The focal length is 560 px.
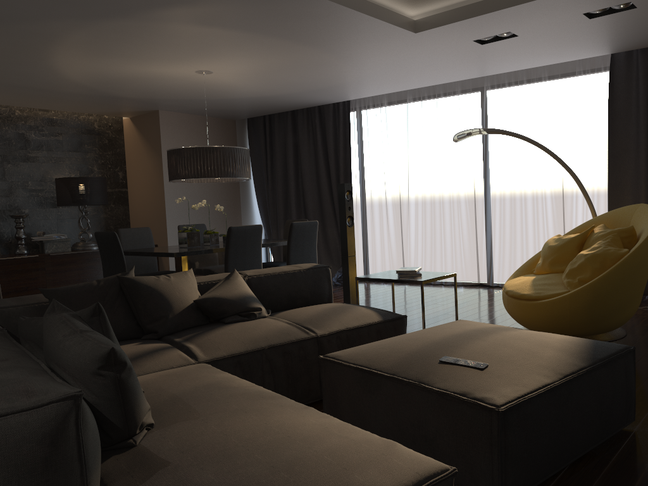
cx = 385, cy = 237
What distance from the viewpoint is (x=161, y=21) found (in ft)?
13.4

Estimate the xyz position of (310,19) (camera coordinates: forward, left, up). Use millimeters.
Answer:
(4191, 562, 1638)

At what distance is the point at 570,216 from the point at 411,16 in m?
3.03

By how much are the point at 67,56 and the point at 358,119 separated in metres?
3.86

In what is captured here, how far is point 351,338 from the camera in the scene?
3.19m

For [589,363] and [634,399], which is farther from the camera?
[634,399]

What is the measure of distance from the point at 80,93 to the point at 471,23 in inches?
178

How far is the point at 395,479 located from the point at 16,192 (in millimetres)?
7380

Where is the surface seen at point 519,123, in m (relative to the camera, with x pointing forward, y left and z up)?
(6.70, -1.61, 1.37)

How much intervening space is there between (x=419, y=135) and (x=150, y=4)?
4.19 meters

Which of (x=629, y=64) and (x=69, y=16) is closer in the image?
(x=69, y=16)

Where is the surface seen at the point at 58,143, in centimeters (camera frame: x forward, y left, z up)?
(738, 433, 124)

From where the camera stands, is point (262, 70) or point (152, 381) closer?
point (152, 381)

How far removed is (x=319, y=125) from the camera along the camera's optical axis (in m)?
8.00

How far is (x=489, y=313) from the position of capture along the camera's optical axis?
5358 millimetres

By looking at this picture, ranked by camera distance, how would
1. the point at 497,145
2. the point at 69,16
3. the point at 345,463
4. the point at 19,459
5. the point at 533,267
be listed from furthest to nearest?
the point at 497,145 → the point at 533,267 → the point at 69,16 → the point at 345,463 → the point at 19,459

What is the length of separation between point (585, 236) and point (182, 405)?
358cm

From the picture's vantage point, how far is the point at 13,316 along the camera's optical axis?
2.78m

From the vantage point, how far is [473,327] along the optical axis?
2869 mm

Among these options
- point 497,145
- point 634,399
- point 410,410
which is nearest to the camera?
point 410,410

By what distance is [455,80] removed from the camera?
21.3 feet

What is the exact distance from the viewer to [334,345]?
310cm

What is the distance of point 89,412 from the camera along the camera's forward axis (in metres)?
1.40
